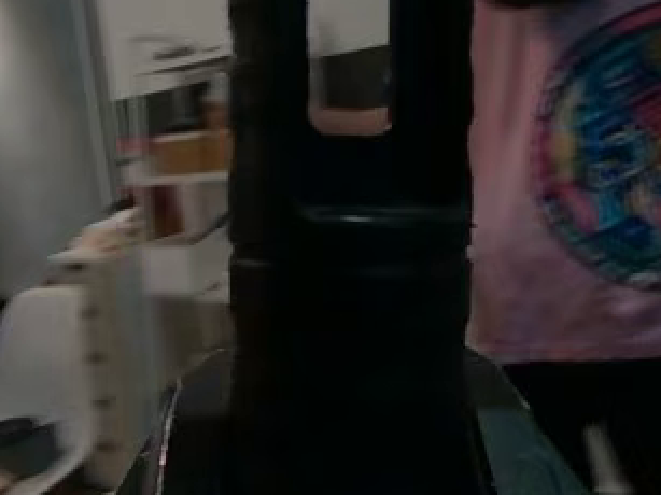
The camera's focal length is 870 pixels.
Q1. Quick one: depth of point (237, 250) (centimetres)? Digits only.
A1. 7.3

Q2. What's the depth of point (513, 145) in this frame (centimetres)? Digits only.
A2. 118.3

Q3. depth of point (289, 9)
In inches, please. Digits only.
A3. 2.7

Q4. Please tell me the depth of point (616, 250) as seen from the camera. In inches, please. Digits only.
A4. 44.2

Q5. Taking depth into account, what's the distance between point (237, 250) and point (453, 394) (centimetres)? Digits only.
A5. 2.2

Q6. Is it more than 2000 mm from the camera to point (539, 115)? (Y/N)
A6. N

